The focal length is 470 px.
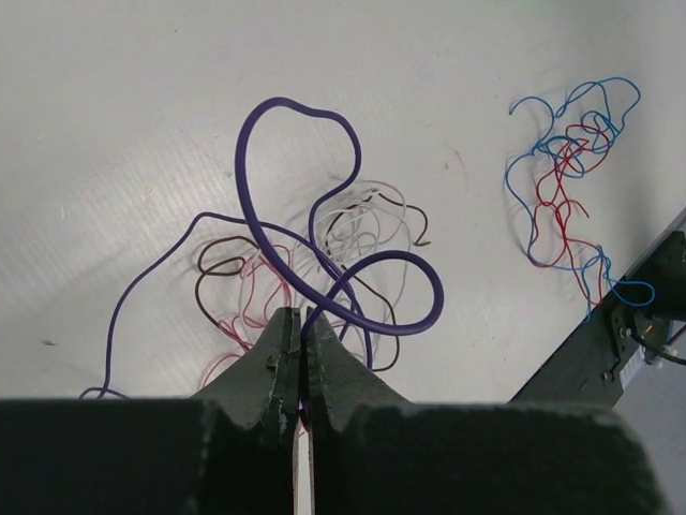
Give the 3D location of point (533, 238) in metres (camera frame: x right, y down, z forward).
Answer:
(0.179, -0.018, 0.453)

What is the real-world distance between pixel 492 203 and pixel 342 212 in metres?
0.161

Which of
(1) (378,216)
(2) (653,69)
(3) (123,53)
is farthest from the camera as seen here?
(2) (653,69)

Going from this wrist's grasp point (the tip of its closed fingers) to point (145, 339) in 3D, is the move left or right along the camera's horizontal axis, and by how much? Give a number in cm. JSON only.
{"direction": "left", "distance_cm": 10.0}

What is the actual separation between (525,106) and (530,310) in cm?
19.0

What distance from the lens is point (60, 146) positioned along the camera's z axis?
0.737 ft

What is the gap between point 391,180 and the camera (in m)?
0.349

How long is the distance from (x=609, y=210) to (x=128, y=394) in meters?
0.515

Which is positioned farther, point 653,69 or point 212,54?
point 653,69

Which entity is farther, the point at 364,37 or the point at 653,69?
the point at 653,69

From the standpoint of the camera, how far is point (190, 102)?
26.1cm

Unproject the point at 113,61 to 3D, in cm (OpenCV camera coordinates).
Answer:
(-12.1, -10.3, 23.6)

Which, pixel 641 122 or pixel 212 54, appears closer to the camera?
pixel 212 54

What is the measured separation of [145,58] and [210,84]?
0.038 meters

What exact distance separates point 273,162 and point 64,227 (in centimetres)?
12.7

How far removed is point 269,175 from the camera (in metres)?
0.292

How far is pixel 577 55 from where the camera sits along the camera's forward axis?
474 mm

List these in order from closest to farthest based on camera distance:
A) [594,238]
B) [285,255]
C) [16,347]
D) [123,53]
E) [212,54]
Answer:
1. [16,347]
2. [123,53]
3. [212,54]
4. [285,255]
5. [594,238]

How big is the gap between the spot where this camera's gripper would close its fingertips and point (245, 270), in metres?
0.147

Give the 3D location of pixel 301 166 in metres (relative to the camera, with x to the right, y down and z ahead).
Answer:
(-0.028, -0.059, 0.305)

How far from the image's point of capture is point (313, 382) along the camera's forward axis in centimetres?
8.5

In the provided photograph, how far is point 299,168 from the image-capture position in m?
0.305

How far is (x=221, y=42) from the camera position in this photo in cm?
26.9

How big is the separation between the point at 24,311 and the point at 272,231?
14.5 centimetres

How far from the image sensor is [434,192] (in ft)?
1.232

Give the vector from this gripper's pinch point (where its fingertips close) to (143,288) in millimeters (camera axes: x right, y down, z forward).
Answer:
(-100, -3, 104)

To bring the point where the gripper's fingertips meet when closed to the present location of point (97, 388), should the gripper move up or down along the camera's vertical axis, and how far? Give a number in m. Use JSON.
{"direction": "down", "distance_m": 0.052}
